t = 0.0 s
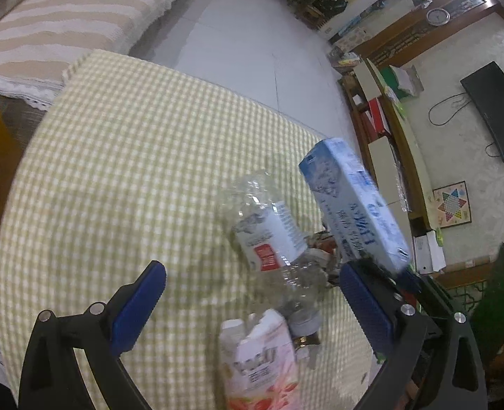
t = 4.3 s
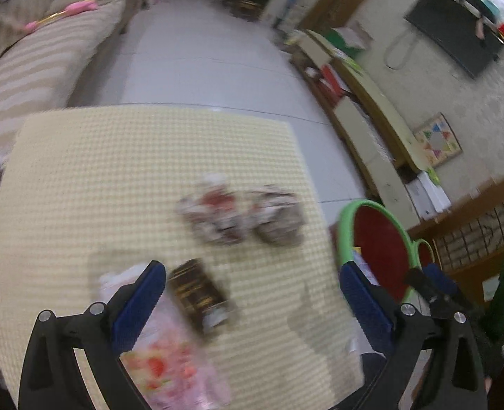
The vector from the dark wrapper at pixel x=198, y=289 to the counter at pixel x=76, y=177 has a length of 220 millimeters.
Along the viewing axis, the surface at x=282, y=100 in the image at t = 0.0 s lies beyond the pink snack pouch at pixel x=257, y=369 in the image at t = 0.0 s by 968 millimeters.
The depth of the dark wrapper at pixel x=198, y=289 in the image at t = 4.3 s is 214 millimeters.
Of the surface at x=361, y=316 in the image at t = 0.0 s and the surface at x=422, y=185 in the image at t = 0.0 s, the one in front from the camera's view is the surface at x=361, y=316 in the image at t = 0.0 s.
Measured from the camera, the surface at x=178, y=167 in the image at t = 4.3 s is 291 millimeters away.
